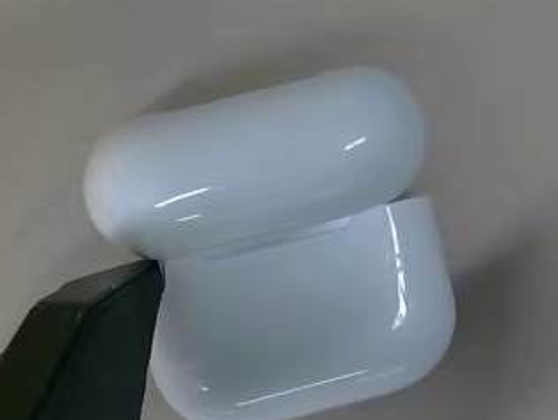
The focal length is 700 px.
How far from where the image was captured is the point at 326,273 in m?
0.102

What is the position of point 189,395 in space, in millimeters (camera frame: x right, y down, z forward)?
(-13, 27, 101)

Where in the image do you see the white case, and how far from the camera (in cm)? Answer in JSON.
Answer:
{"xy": [292, 282], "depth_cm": 10.2}

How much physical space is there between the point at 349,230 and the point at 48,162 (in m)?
0.048

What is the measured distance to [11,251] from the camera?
112mm

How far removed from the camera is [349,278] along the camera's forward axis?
102 mm

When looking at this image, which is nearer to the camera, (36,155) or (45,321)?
(45,321)

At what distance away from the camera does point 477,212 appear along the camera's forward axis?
11.4 centimetres

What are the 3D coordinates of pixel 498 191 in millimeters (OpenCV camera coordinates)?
(36, -3, 114)

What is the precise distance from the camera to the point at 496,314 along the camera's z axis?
0.113 metres

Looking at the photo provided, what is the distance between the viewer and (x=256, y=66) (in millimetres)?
114

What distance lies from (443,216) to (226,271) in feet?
0.124

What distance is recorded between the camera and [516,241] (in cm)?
11.4

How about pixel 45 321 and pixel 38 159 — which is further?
pixel 38 159

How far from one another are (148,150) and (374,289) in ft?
0.122

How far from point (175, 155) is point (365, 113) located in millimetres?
26

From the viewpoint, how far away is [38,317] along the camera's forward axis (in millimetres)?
77
